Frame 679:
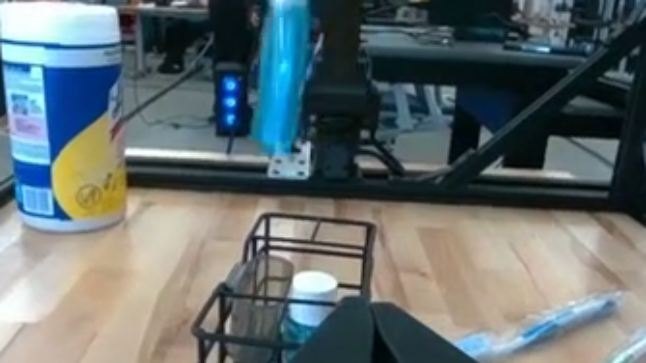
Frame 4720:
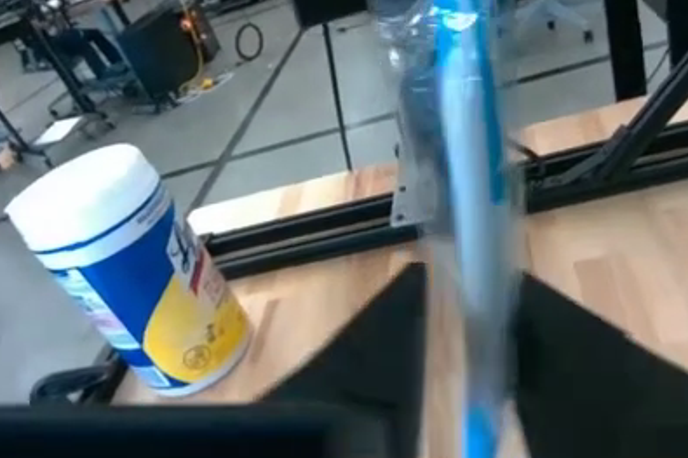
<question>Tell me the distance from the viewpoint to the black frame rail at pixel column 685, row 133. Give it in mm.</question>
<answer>635 mm</answer>
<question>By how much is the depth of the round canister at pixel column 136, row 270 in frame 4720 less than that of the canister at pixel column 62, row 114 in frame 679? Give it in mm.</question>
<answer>140 mm</answer>
